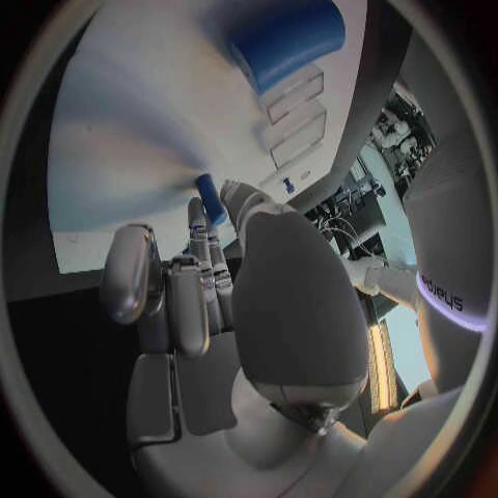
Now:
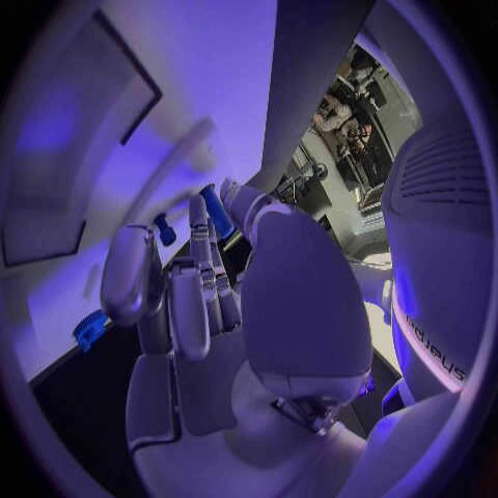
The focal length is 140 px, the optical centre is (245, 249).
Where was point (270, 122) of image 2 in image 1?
[340, 144]
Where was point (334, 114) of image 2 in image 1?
[393, 130]
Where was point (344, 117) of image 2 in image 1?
[403, 135]
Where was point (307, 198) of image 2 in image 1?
[362, 213]
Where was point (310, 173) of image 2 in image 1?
[367, 188]
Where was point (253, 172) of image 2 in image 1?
[325, 172]
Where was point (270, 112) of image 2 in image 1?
[341, 139]
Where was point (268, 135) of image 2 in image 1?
[338, 150]
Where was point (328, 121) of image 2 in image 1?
[387, 137]
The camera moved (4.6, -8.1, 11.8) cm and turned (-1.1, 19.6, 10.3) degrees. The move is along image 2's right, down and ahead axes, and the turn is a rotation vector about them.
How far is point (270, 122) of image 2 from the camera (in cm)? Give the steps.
Same point in image 1: (340, 144)
Lens distortion: too large to triangulate
Depth ≈ 12.2 cm
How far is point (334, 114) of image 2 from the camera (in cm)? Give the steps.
Same point in image 1: (393, 130)
Lens distortion: too large to triangulate
Depth ≈ 152.2 cm
